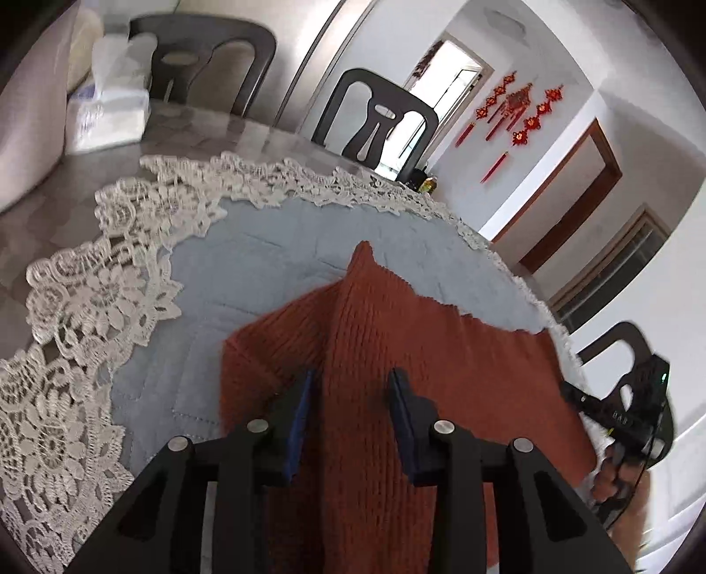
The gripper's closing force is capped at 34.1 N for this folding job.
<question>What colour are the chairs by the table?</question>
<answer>Dark grey or black</answer>
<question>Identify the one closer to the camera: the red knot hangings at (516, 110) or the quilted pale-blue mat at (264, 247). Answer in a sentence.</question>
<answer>It's the quilted pale-blue mat.</answer>
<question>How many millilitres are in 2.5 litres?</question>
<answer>2500 millilitres</answer>
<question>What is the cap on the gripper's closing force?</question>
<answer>The closing force is capped at 34.1 N.</answer>
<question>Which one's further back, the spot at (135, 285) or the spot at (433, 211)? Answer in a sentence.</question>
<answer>The spot at (433, 211) is farther.</answer>
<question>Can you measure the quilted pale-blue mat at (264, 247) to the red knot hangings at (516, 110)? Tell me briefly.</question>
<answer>Best guess: 303.3 centimetres.</answer>
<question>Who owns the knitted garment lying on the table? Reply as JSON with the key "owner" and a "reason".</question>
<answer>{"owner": null, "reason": "The photo can't show who owns it."}</answer>
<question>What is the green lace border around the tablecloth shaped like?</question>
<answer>The lace is cream, not green; it has flower shapes.</answer>
